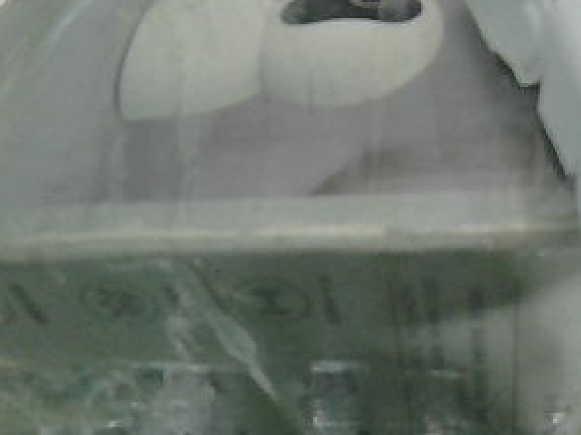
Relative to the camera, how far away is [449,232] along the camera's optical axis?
0.376ft

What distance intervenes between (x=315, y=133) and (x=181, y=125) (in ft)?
0.067

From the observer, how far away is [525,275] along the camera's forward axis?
116mm

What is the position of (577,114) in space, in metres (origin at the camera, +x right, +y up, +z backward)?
(0.029, 0.011, -0.096)

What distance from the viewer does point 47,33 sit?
16.2 centimetres

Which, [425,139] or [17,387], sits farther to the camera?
[17,387]

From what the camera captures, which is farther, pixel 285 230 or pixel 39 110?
pixel 39 110

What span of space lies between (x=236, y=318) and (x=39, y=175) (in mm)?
34

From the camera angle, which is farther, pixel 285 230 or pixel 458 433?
pixel 458 433

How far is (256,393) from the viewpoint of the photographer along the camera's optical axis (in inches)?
5.76

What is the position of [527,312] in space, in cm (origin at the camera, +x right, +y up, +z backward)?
(3.1, -1.2, -12.1)

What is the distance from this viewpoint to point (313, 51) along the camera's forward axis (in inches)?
5.62

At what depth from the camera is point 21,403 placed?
158 mm

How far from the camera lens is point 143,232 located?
4.92 inches

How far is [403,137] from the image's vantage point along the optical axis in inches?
4.99

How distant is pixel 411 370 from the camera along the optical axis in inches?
5.37

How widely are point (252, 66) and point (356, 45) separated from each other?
1.6 centimetres

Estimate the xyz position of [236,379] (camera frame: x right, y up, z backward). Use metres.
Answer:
(-0.008, -0.025, -0.144)

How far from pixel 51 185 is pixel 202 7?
1.61 inches
